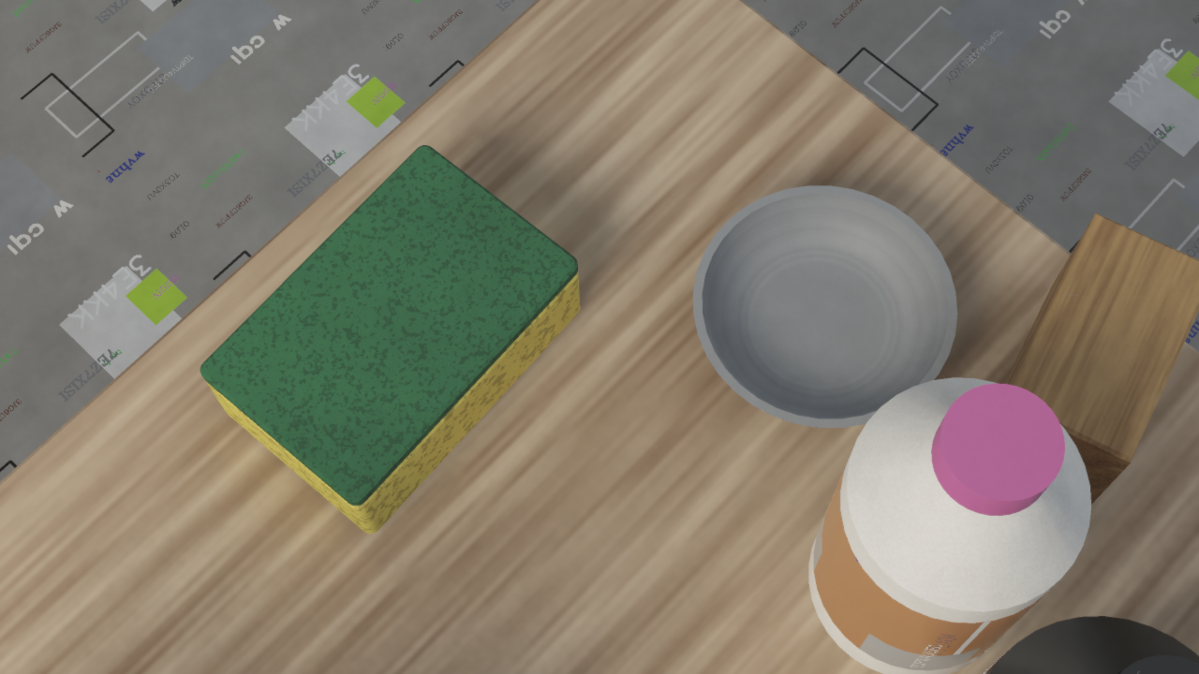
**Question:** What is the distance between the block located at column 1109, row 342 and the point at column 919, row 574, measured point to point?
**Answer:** ~11.5 centimetres

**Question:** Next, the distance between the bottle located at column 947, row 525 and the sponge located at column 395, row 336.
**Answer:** ~19.0 centimetres

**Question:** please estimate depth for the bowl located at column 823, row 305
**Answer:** ~56.1 centimetres

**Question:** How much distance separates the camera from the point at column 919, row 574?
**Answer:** ~42.7 centimetres

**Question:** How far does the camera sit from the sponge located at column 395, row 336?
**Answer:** ~52.1 centimetres

